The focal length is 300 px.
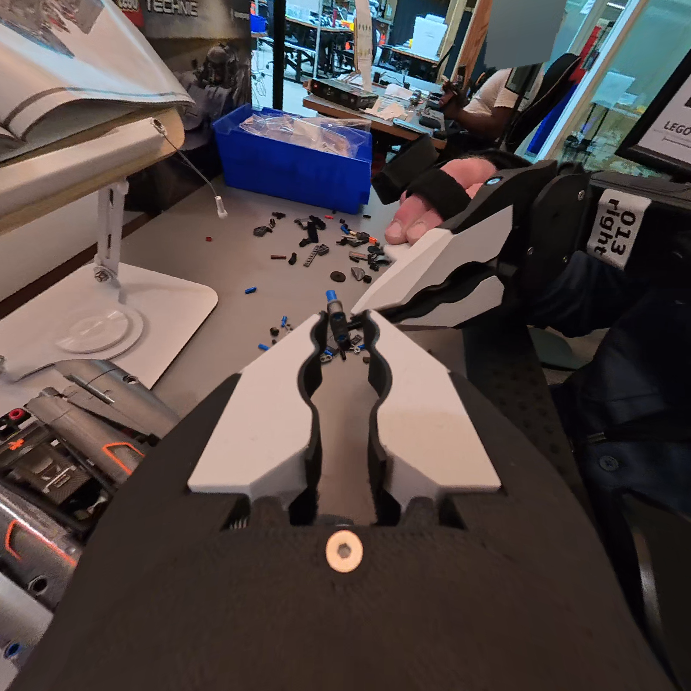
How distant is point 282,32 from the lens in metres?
1.214

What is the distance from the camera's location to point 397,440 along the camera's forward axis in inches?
2.85

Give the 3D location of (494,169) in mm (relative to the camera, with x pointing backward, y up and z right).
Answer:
(-192, 115, 97)

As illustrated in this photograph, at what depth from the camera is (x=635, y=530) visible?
17.6 cm

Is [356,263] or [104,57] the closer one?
[104,57]

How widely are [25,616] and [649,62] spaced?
15.739 feet

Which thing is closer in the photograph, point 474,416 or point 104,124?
point 474,416

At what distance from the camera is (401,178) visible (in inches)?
9.09

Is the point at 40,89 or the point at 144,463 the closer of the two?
the point at 144,463

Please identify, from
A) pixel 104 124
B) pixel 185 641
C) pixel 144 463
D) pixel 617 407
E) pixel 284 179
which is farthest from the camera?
pixel 284 179

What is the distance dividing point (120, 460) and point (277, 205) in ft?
1.749

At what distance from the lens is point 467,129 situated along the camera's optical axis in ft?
5.550

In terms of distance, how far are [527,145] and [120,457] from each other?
5.720m

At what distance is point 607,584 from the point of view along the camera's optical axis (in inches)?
1.92

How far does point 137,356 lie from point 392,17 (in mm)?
7117

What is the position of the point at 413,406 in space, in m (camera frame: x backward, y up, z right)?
(-0.082, -0.017, 0.019)

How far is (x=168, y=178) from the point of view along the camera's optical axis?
474mm

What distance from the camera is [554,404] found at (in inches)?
14.82

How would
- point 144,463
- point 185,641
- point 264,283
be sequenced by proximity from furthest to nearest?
point 264,283
point 144,463
point 185,641

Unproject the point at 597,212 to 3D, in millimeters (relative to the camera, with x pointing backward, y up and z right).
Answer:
(-176, 80, 151)

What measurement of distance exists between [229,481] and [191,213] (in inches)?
21.73

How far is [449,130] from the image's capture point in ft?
5.691
